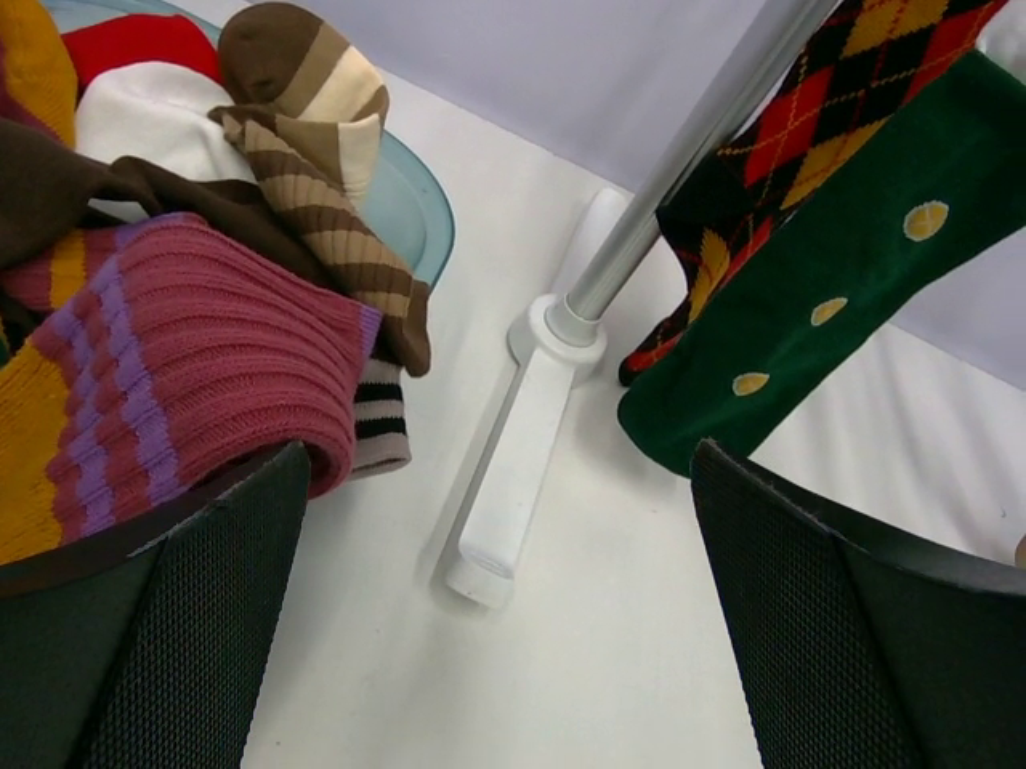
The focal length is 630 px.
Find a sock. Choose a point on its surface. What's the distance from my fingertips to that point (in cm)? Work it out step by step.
Where the fingertips would meet: at (500, 465), depth ≈ 14.9 cm
Sock: at (133, 39), depth ≈ 29.4 cm
Ahead = object depth - fingertip depth = 29.4 - 14.9 = 14.5 cm
Right of the fingertips ≈ -17.6 cm
Down from the fingertips ≈ -18.3 cm
Total distance = √(ahead² + right² + down²) = √(14.5² + (-17.6)² + (-18.3)²) = 29.2 cm
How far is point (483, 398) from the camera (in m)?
0.362
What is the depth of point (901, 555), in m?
0.082
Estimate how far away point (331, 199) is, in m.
0.245
